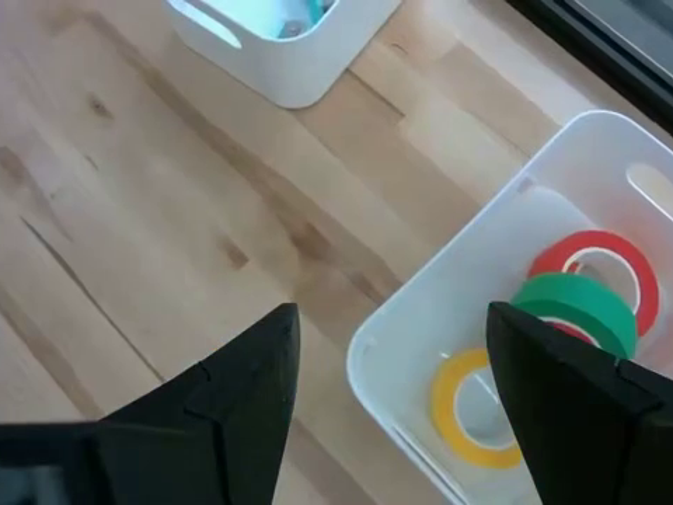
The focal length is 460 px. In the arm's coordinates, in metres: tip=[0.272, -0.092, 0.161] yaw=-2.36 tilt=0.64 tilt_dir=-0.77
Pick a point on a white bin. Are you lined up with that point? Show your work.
White bin: at (408, 321)
Going straight down, the gripper lands at: (385, 362)
Gap right in the image ~ 0.015 m
Gap up in the image ~ 0.025 m
Image right, in the arm's axes = (cos(yaw), sin(yaw)) = (cos(-2.36), sin(-2.36)) = (-0.710, -0.704)
Image up, in the arm's axes = (-sin(yaw), cos(yaw)) = (0.704, -0.710)
Move = gap right * image right + gap up * image up = 0.015 * (-0.710, -0.704) + 0.025 * (0.704, -0.710) = (0.007, -0.028) m
Target = tip + move = (0.272, -0.092) + (0.007, -0.028) = (0.279, -0.120) m
Distance to move = sqrt(0.007**2 + (-0.028)**2) = 0.029 m
Lined up (within 0.02 m)? 0.029 >= 0.02, so no
